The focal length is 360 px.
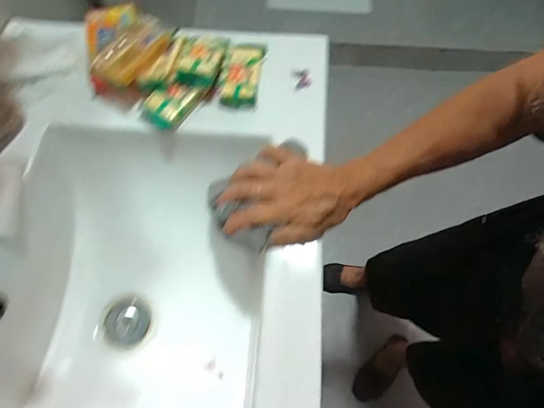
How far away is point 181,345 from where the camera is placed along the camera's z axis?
49.9 centimetres

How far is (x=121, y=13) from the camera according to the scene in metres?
0.483

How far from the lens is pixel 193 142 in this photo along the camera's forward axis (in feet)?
1.503

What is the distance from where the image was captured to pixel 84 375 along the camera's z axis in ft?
1.472

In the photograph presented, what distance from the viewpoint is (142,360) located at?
47.8 cm

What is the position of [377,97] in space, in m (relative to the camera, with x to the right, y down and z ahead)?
(0.450, -0.452, 1.516)

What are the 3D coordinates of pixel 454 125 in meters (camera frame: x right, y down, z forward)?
(0.168, -0.072, 0.329)

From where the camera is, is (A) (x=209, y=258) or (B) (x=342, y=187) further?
(A) (x=209, y=258)

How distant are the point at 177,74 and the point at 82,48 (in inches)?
6.26

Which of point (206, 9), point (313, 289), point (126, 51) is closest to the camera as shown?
point (313, 289)

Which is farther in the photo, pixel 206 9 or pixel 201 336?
pixel 206 9

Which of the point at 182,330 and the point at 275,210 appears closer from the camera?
the point at 275,210

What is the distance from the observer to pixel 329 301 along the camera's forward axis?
1.160 meters

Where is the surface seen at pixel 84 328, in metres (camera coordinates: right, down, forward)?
(-0.248, 0.165, 0.471)

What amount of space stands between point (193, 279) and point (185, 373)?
127 mm

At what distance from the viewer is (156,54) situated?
0.443 metres

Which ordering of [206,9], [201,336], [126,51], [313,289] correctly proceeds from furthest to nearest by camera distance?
[206,9] > [201,336] > [126,51] > [313,289]

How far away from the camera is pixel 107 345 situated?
0.472 meters

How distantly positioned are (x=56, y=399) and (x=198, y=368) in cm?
16.8

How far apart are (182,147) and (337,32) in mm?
1361

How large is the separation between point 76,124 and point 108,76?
0.243 feet

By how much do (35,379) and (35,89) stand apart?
0.362 m

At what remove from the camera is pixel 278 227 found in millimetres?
374
